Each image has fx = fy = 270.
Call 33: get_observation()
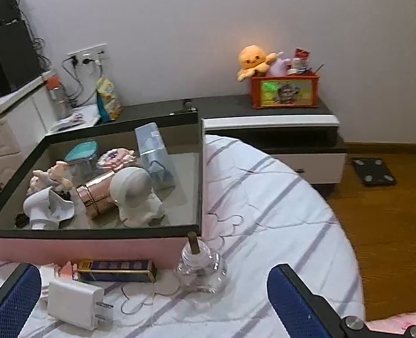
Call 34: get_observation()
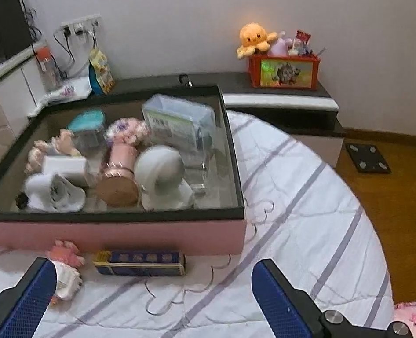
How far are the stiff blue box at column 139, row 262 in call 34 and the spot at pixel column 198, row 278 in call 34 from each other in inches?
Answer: around 2.0 inches
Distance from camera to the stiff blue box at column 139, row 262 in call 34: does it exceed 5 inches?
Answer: yes
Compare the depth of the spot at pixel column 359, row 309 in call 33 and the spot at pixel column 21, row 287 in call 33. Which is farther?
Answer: the spot at pixel column 359, row 309 in call 33
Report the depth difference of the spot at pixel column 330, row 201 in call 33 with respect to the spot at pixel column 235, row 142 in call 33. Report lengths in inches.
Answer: around 33.7 inches
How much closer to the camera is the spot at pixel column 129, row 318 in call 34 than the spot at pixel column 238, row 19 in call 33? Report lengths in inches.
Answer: 41.2 inches
